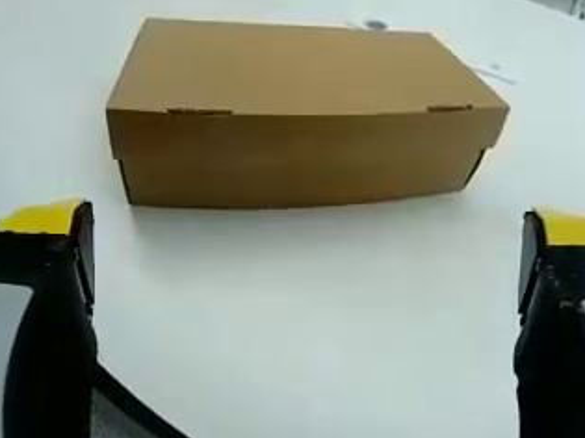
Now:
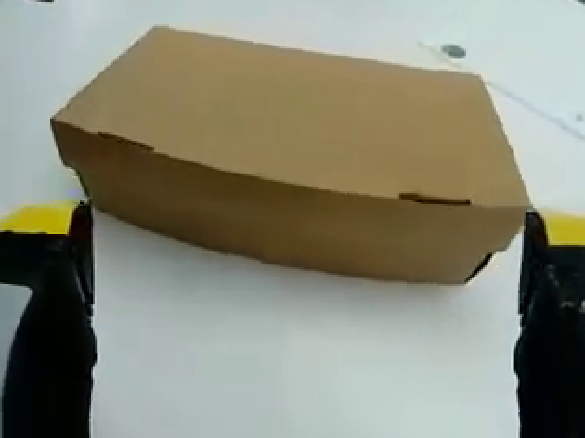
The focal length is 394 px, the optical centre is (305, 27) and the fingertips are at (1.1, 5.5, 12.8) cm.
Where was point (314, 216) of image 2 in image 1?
[353, 144]
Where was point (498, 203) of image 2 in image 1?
[488, 104]
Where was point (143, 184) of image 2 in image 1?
[203, 155]
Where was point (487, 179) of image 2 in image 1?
[472, 93]
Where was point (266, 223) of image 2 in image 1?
[315, 163]
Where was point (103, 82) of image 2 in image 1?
[130, 71]
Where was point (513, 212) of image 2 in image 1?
[498, 112]
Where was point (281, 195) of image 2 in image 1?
[331, 128]
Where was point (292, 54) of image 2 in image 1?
[280, 29]
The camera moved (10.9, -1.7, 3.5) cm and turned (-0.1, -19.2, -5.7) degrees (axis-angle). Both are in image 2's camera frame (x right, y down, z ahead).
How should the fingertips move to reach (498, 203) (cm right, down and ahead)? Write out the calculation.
In image 1: (488, 104)
Lens distortion: significant, but it mostly cancels in the depth
Without the rotation = (488, 104) rotated by (0.1, 19.2, 5.7) degrees = (674, 153)
Disparity in x = 674 - 498 = 176 px
Pixels from centre = 674 - 305 = 369 px
Depth = (focal length × move right - pixels from centre × move ahead) / disparity = (394 × 10.9 - 369 × 3.5) / 176 = (4294.6 - 1291.5) / 176 = 3003.1 / 176 = 17.1 cm
Right of the camera ≈ 10.0 cm
Down from the camera ≈ 9.1 cm
From the fingertips = (right, down, depth) - fingertips = (10.0, 9.1, 17.1) - (1.1, 5.5, 12.8) = (8.9, 3.6, 4.3) cm
Between the fingers? no
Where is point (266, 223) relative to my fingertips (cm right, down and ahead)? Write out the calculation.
In image 1: (315, 163)
Lens distortion: significant, but it mostly cancels in the depth
Without the rotation = (315, 163) rotated by (0.1, 19.2, 5.7) degrees = (438, 178)
Disparity in x = 438 - 266 = 172 px
Pixels from centre = 438 - 305 = 133 px
Depth = (focal length × move right - pixels from centre × move ahead) / disparity = (394 × 10.9 - 133 × 3.5) / 172 = (4294.6 - 465.5) / 172 = 3829.1 / 172 = 22.3 cm
Right of the camera ≈ -2.4 cm
Down from the camera ≈ 12.2 cm
From the fingertips = (right, down, depth) - fingertips = (-2.4, 12.2, 22.3) - (1.1, 5.5, 12.8) = (-3.5, 6.7, 9.5) cm
Between the fingers? no
